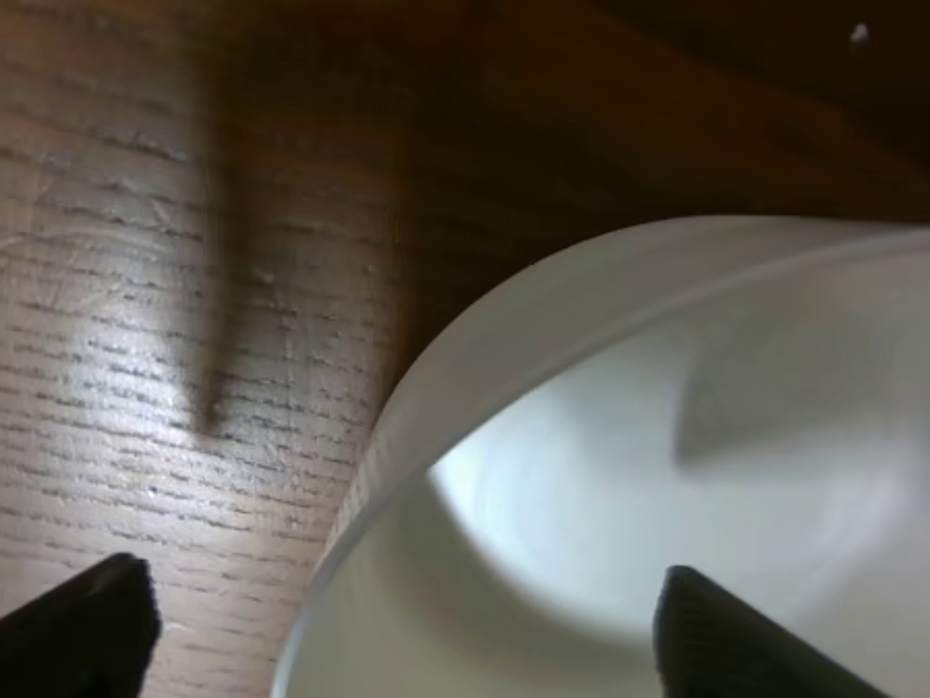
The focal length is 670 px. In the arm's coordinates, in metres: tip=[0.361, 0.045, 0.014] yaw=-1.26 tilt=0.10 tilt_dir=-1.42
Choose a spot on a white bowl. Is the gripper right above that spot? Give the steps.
White bowl: pixel (744, 396)
Spot straight below the gripper: (380, 505)
Gap right in the picture ≈ 0.062 m
Gap up in the picture ≈ 0.019 m
Picture right, in the arm's axes = (cos(yaw), sin(yaw)) = (cos(-1.26), sin(-1.26)) = (0.306, -0.952)
Picture up, in the arm's axes = (-sin(yaw), cos(yaw)) = (0.952, 0.306)
Move = gap right × picture right + gap up × picture up = 0.062 × (0.306, -0.952) + 0.019 × (0.952, 0.306) = (0.037, -0.053) m
Target = tip + move = (0.361, 0.045) + (0.037, -0.053) = (0.398, -0.008) m
Length of the move = √(0.037² + (-0.053)²) = 0.065 m
Lined up (within 0.02 m)? 0.065 ≥ 0.02, so no
